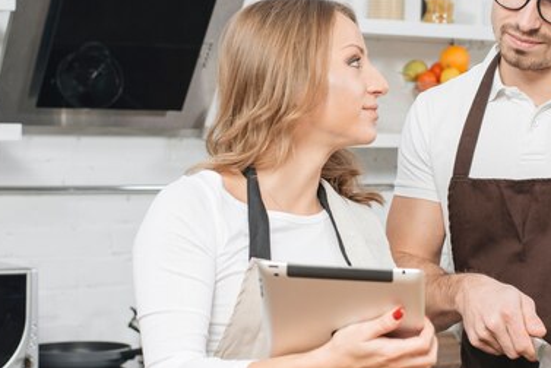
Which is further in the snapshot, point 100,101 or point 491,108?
point 100,101

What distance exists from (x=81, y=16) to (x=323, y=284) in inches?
74.9

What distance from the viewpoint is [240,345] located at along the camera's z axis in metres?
2.01

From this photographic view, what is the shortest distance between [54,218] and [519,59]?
1.65m

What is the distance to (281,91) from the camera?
2.09 meters

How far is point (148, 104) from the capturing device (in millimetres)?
3610

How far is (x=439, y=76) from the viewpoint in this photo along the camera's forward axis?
13.0ft

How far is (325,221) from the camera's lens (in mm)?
2192

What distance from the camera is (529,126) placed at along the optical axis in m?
2.54

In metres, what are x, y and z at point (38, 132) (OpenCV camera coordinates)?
(-0.68, -0.15, 3.60)

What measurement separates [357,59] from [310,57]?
0.10 meters

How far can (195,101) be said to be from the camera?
3.73 meters

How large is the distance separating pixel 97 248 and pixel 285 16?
1.70 m

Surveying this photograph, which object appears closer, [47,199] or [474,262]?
[474,262]

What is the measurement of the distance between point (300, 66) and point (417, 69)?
196cm

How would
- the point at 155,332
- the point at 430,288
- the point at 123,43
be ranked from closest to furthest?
the point at 155,332
the point at 430,288
the point at 123,43

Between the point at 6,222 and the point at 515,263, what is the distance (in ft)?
5.35

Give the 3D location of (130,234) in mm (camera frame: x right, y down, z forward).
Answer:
(-430, 150, 3729)

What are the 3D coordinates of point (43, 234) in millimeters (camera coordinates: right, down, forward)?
(-663, 144, 3597)

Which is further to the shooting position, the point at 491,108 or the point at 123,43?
the point at 123,43

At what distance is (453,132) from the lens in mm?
2616

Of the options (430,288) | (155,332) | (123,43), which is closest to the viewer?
(155,332)

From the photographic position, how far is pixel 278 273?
5.39ft
